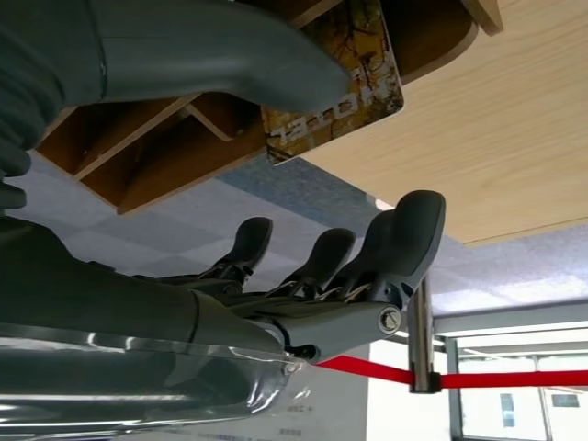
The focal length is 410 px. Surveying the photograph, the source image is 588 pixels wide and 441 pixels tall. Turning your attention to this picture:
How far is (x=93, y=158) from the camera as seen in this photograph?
0.246m

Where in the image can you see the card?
(362,102)

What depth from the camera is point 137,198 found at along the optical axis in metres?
0.251

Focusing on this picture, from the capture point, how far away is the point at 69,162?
252mm

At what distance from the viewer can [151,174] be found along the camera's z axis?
25.9 centimetres
